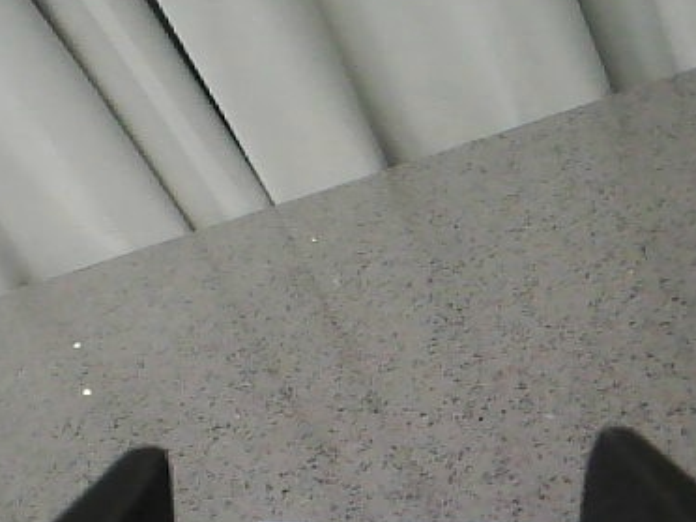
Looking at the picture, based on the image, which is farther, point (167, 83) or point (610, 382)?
point (167, 83)

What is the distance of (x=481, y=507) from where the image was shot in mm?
367

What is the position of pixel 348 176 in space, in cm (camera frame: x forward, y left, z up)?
(67.7, -0.1, 6.2)

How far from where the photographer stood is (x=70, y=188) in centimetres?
72.9

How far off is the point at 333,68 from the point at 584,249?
248mm

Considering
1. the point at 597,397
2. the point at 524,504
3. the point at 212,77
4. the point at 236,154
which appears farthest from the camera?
the point at 236,154

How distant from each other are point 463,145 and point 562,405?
0.953ft

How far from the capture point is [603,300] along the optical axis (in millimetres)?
439

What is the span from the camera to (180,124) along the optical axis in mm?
673

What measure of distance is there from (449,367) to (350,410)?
0.054m

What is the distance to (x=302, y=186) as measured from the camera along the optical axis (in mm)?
687

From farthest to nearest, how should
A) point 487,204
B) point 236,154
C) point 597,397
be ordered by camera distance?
point 236,154 → point 487,204 → point 597,397

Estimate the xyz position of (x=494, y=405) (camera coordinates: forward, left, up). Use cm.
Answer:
(41.3, -6.7, -6.5)

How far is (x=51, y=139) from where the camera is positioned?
0.704 metres

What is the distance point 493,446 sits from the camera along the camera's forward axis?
0.392m

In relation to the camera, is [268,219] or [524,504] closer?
[524,504]

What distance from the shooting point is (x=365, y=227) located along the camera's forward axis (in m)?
0.609

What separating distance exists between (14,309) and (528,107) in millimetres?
440

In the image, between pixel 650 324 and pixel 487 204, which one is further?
pixel 487 204

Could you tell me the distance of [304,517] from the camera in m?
0.408

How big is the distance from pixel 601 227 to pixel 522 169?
102mm

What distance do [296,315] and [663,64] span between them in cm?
29.2

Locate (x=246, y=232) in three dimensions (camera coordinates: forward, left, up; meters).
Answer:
(0.683, 0.076, 0.021)
